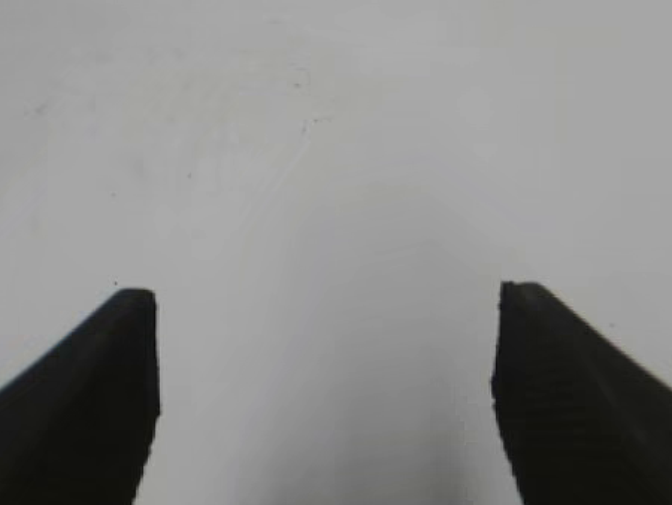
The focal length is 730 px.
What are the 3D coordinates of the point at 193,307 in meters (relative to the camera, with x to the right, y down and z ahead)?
(-0.075, 0.028, 0.391)

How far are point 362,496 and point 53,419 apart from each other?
0.926 feet

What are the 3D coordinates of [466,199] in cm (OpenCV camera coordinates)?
(7.7, -3.1, 43.2)

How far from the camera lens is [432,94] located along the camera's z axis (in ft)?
1.555

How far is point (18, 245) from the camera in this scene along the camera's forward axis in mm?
408

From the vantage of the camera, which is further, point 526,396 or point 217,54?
point 217,54

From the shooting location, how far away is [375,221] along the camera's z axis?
0.421m

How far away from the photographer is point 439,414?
0.365 m

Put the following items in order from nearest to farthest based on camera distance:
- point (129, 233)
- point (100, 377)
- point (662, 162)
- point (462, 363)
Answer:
point (100, 377)
point (462, 363)
point (129, 233)
point (662, 162)

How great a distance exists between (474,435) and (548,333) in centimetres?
27.4

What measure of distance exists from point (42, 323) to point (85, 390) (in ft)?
1.045

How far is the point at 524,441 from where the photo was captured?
0.111 metres

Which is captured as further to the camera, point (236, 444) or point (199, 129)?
point (199, 129)

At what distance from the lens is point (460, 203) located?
1.409 feet

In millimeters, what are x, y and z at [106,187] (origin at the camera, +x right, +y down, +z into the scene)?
(-134, -38, 429)

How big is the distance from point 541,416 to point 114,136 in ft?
1.294

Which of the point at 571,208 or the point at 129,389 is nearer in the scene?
the point at 129,389

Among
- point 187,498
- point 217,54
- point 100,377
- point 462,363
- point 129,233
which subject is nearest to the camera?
point 100,377

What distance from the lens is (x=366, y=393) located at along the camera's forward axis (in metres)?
0.370

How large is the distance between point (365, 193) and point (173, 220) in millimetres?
112

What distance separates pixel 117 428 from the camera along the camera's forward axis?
0.102 m

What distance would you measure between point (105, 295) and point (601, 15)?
1.274 feet

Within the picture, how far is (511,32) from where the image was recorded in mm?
507
